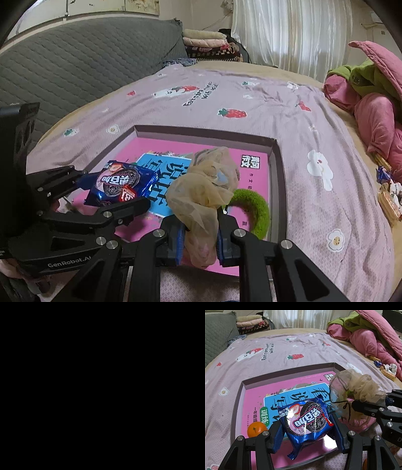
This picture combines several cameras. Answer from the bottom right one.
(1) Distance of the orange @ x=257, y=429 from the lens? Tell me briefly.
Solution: The orange @ x=257, y=429 has a depth from the camera of 12.0 centimetres.
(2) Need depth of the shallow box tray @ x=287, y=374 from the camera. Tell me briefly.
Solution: From the viewpoint of this photo, the shallow box tray @ x=287, y=374 is 25.9 centimetres away.
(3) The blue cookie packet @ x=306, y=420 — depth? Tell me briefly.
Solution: Looking through the camera, the blue cookie packet @ x=306, y=420 is about 9.4 centimetres away.
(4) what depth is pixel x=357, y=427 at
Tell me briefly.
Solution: From the viewpoint of this photo, pixel x=357, y=427 is 12.5 centimetres away.
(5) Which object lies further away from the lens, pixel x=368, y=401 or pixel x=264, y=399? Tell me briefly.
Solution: Seen from the camera, of pixel x=368, y=401 and pixel x=264, y=399 the further one is pixel x=264, y=399.
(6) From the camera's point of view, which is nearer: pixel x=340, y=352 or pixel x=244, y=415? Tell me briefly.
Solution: In the depth comparison of pixel x=340, y=352 and pixel x=244, y=415, the closer one is pixel x=244, y=415.
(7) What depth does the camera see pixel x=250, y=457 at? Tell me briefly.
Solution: Pixel x=250, y=457 has a depth from the camera of 5.8 centimetres.
